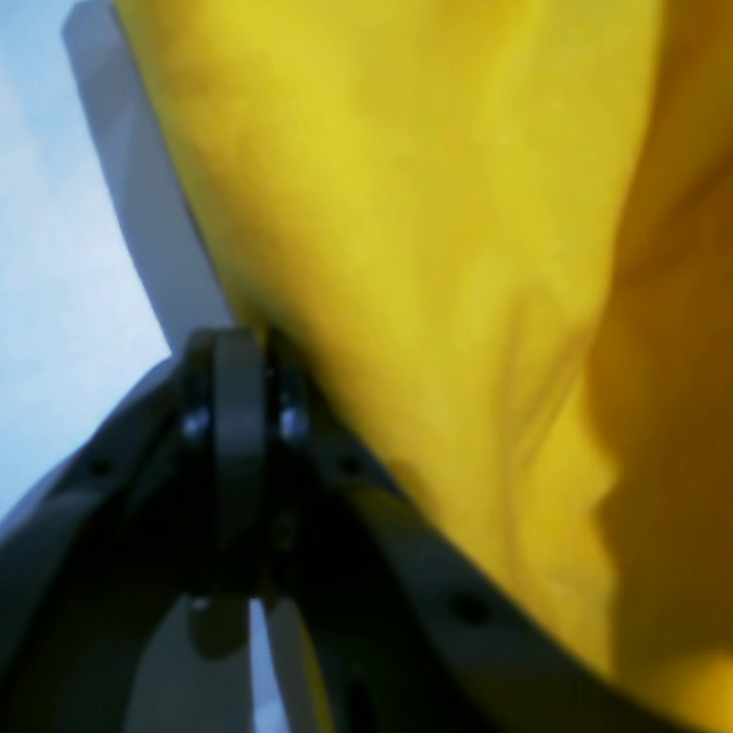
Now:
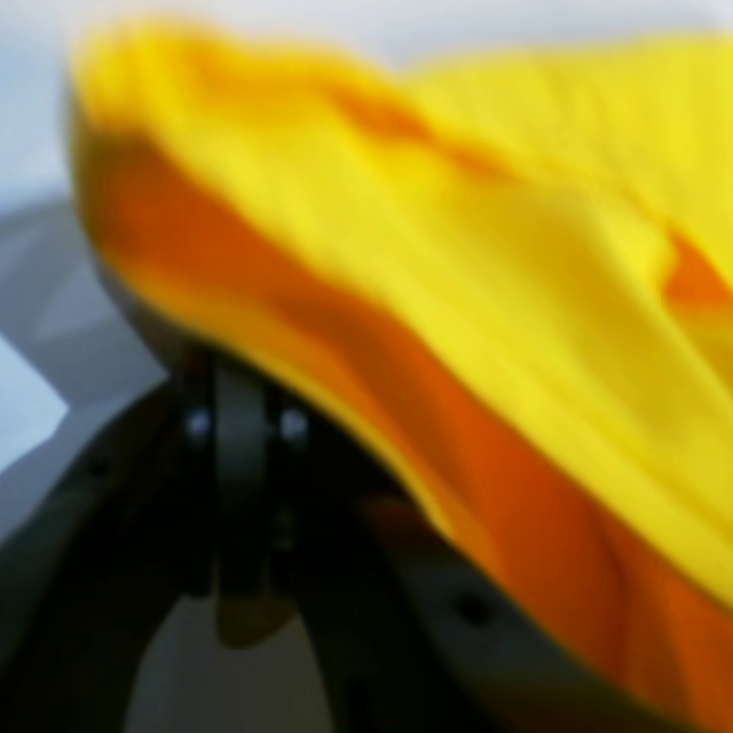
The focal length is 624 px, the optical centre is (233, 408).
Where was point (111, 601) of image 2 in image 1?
on the gripper
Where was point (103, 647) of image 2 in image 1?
on the gripper
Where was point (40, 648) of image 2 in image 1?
on the gripper
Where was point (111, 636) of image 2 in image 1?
on the gripper
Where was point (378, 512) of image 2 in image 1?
on the gripper
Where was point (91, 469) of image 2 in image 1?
on the gripper
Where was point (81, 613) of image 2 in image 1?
on the gripper
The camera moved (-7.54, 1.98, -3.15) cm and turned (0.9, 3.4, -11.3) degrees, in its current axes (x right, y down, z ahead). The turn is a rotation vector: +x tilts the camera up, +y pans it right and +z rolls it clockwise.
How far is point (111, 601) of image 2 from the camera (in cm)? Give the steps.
Same point in image 1: it moves with the camera, so can't triangulate
Depth by eye ≈ 7.8 cm
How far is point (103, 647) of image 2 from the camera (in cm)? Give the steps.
Same point in image 1: it moves with the camera, so can't triangulate
Depth by eye ≈ 7.7 cm
